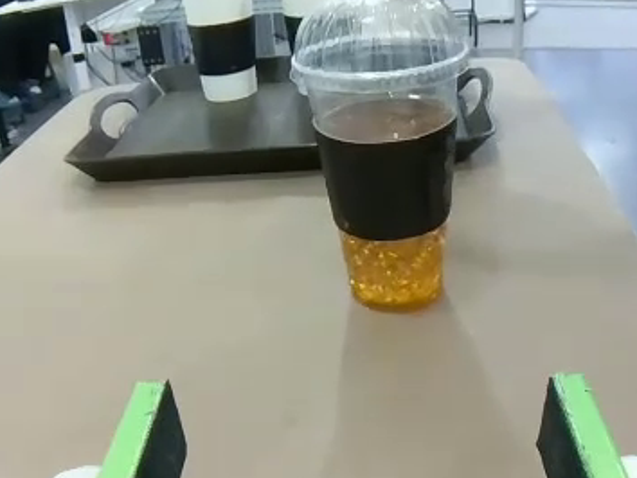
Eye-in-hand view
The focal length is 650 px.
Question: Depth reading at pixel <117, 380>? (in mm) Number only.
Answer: 348

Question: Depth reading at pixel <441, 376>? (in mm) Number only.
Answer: 325

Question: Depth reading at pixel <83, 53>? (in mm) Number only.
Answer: 2342

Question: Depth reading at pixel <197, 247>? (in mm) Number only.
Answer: 463

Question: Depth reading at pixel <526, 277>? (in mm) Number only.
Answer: 389

